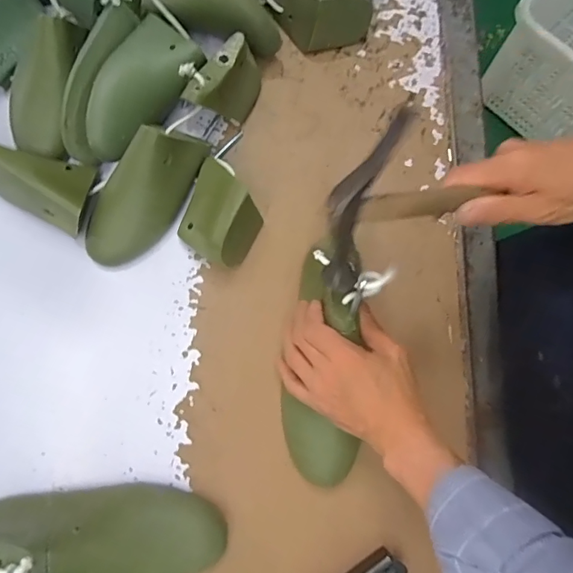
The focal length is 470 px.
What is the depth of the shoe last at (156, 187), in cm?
48.6
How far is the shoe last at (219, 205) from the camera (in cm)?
49.9
